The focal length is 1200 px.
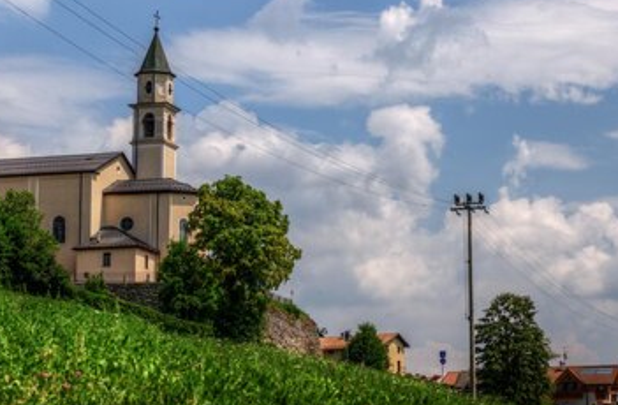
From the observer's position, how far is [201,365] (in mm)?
20100

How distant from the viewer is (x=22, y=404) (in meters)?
15.4

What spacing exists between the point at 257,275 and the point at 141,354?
46.0 m

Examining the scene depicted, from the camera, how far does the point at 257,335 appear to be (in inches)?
2649

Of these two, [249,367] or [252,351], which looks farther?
[252,351]

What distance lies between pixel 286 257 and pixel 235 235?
329cm

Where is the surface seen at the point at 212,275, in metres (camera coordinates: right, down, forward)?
(-5.35, 4.04, 66.26)

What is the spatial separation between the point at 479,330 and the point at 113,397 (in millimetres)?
49219

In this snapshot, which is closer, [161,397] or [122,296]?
[161,397]

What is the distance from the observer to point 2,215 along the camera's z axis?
6174 cm

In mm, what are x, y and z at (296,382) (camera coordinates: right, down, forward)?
(-210, 3086, 20479)

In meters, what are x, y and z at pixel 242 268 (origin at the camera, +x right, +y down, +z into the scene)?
(-3.69, 3.65, 66.16)

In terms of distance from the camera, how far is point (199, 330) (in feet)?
196

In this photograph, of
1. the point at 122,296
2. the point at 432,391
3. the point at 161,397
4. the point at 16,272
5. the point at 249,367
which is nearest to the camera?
the point at 161,397

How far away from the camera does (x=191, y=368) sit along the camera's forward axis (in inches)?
772

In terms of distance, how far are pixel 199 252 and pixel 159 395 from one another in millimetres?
51058

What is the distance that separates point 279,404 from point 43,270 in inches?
1735

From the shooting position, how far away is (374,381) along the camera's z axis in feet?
83.4

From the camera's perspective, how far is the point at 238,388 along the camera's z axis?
62.0 feet

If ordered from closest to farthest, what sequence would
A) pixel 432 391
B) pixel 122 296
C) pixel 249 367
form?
pixel 249 367 < pixel 432 391 < pixel 122 296

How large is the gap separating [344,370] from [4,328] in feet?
31.1

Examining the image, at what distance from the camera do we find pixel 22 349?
18740 millimetres

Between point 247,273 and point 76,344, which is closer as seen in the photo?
point 76,344
